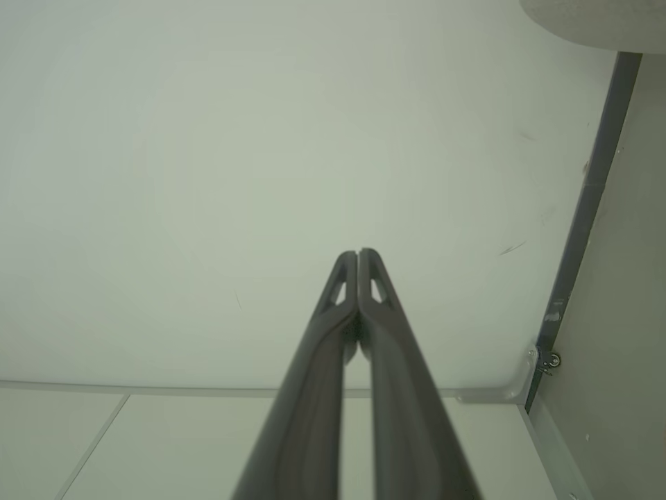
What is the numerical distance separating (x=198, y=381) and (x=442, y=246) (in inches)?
34.42

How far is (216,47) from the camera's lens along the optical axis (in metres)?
0.66

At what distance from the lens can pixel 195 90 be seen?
0.70 meters

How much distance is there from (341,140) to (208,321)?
2.041ft

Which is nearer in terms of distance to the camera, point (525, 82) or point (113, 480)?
point (525, 82)

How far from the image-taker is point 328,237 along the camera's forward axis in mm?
851

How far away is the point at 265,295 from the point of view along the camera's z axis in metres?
0.94

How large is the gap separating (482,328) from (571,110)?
57.8 cm

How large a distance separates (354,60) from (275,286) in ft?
1.82

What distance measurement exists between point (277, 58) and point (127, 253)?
597mm

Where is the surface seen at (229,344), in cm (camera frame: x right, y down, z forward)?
(-31.3, 28.5, 102.5)

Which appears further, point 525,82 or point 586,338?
point 586,338

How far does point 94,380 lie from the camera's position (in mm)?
1120

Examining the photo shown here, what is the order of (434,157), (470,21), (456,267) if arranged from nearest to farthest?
(470,21)
(434,157)
(456,267)

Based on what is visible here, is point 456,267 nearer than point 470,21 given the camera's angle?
No

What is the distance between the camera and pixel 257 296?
93.7 cm

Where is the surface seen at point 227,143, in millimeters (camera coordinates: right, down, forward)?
(-222, -222, 749)

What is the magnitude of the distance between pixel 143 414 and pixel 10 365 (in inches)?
20.31

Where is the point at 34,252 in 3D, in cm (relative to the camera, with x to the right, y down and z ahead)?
(-76.9, 0.6, 88.9)

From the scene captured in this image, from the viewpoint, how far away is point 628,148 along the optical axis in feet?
2.25

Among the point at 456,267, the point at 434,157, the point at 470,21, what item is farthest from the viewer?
the point at 456,267

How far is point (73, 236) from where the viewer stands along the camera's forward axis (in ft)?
2.84

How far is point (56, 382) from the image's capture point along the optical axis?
1136mm
